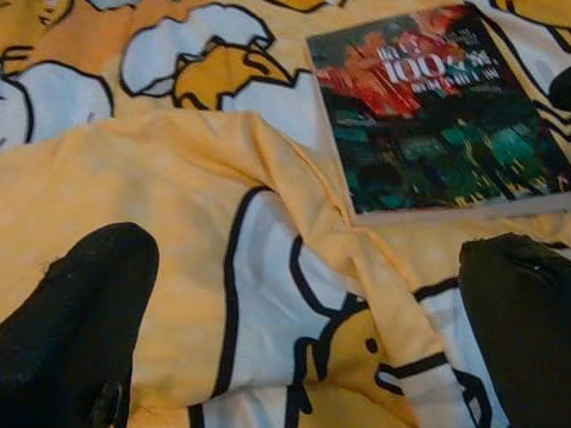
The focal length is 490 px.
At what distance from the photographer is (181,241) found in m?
0.27

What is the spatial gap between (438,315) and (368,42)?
9.73 inches

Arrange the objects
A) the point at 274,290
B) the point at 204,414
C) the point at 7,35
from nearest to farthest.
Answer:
the point at 204,414
the point at 274,290
the point at 7,35

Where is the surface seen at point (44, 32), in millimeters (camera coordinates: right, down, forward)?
(-234, -176, 464)

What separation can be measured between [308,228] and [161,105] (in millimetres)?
171

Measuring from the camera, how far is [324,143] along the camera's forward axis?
344 mm

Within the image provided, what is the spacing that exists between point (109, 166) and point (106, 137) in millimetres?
29

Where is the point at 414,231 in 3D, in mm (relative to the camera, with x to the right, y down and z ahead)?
(73, 10, 280)

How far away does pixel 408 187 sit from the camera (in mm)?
305

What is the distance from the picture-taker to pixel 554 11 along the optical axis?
1.326 ft

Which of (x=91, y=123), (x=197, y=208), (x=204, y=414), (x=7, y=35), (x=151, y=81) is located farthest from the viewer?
(x=7, y=35)

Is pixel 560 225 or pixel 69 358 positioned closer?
pixel 69 358

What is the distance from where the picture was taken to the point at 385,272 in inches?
10.08

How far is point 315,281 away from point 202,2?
330mm

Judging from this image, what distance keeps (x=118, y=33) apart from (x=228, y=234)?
0.912ft

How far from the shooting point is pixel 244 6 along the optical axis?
0.45 m

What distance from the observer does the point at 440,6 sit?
421 millimetres

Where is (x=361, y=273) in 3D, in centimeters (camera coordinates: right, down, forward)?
(4.0, 3.1, 25.6)

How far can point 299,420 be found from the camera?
0.21m

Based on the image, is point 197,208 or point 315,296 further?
point 197,208

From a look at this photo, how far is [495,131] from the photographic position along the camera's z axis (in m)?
0.33

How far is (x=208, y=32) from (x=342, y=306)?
11.60 inches

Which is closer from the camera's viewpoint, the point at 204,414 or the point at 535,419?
the point at 535,419
